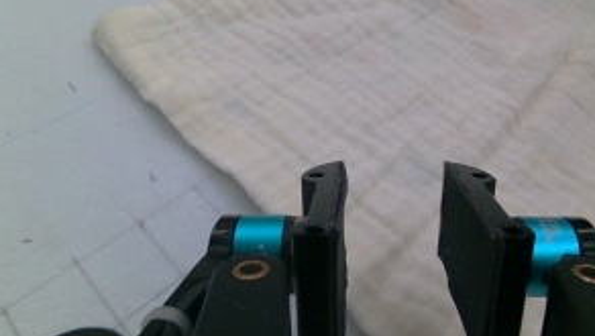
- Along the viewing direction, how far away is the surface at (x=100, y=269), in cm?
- 13.3cm, roughly.
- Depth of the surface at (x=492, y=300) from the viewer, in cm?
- Roughly 7.0cm from the viewpoint.
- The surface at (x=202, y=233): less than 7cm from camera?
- no
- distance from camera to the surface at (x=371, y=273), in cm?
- 13.2cm.
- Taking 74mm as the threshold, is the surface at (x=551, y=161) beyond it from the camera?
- yes
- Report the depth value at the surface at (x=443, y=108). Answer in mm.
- 175mm.
